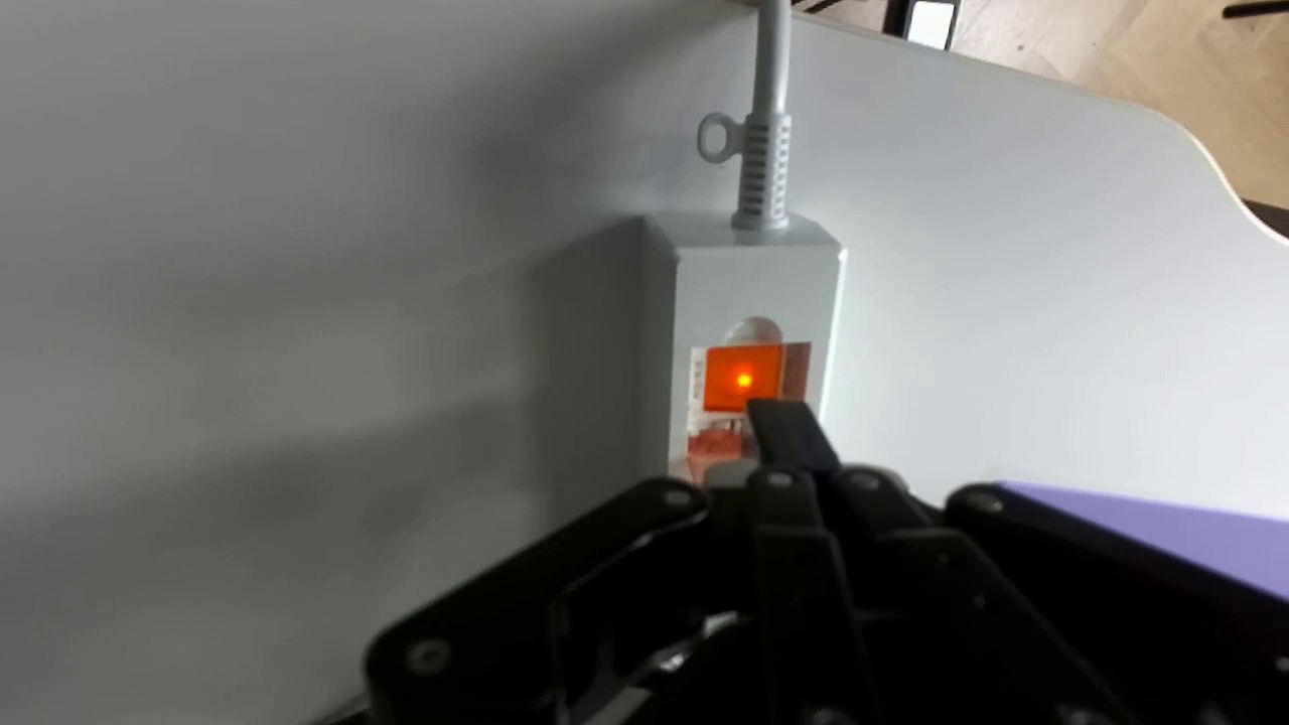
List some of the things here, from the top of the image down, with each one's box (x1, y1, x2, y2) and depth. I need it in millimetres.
- white power strip: [641, 213, 845, 482]; 188 mm
- purple flat object: [1001, 481, 1289, 601]; 317 mm

